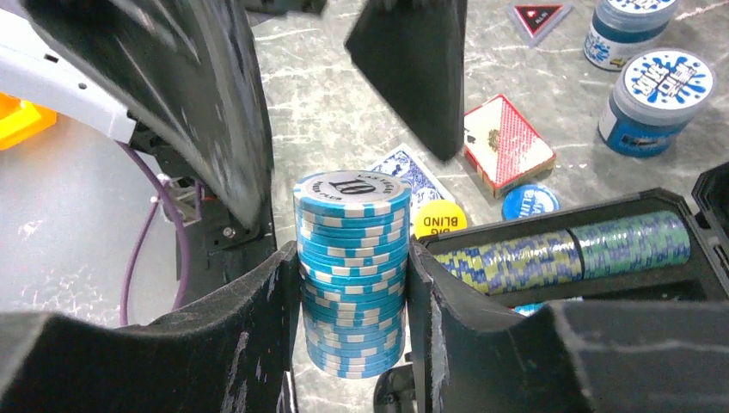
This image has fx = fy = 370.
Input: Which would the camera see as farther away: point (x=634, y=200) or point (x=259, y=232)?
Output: Point (x=259, y=232).
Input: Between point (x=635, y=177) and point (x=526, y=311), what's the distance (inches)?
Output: 7.1 inches.
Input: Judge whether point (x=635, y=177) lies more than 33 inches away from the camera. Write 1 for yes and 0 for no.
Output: 0
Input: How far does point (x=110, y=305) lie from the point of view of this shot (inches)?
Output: 17.3 inches.
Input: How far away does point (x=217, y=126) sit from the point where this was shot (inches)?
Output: 3.1 inches.
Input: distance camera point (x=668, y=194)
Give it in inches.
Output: 11.0 inches.
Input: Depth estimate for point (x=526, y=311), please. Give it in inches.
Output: 10.4 inches.
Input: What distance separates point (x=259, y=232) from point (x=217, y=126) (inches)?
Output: 14.0 inches.
